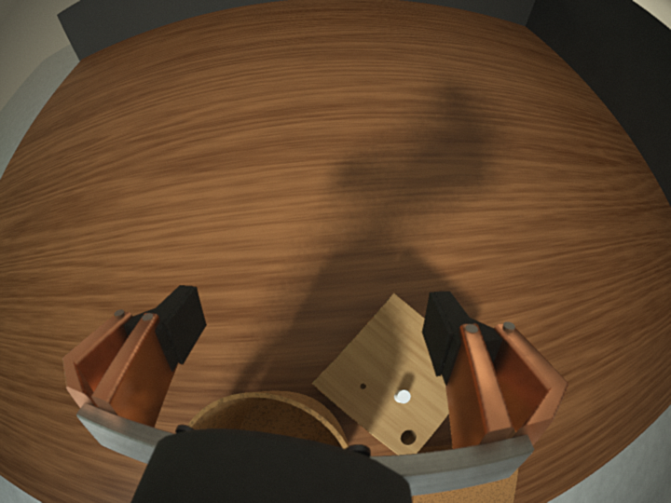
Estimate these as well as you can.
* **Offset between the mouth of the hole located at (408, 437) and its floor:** 0.018m
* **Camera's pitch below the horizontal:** 65 deg
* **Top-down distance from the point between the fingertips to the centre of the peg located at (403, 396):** 0.070m
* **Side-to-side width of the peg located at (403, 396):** 0.009m
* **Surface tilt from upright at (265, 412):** 90 deg
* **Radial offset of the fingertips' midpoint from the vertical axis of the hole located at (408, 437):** 0.095m
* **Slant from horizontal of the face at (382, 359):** 0 deg
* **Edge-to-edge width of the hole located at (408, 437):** 0.012m
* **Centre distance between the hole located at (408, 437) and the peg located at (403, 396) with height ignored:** 0.031m
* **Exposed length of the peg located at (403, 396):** 0.010m
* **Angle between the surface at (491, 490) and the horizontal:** 0 deg
